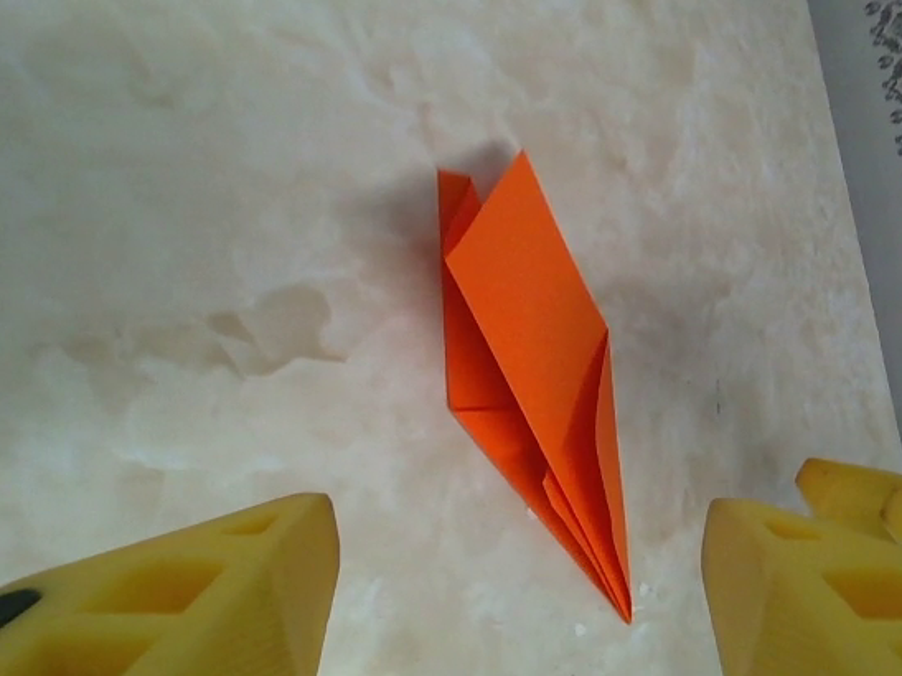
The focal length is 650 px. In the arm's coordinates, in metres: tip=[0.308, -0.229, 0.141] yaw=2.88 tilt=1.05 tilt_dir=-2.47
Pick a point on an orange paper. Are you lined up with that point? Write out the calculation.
Orange paper: at (528, 340)
Going straight down, the gripper lands at: (191, 514)
Gap right in the picture ~ 0.103 m
Gap up in the picture ~ 0.063 m
Picture right, in the arm's axes = (cos(yaw), sin(yaw)) = (cos(2.88), sin(2.88)) = (-0.966, 0.259)
Picture up, in the arm's axes = (-sin(yaw), cos(yaw)) = (-0.259, -0.966)
Move = gap right * picture right + gap up * picture up = 0.103 * (-0.966, 0.259) + 0.063 * (-0.259, -0.966) = (-0.116, -0.034) m
New position = tip + move = (0.308, -0.229) + (-0.116, -0.034) = (0.192, -0.263) m
Distance to move = sqrt((-0.116)**2 + (-0.034)**2) = 0.121 m
Lined up (within 0.02 m)? 0.121 >= 0.02, so no
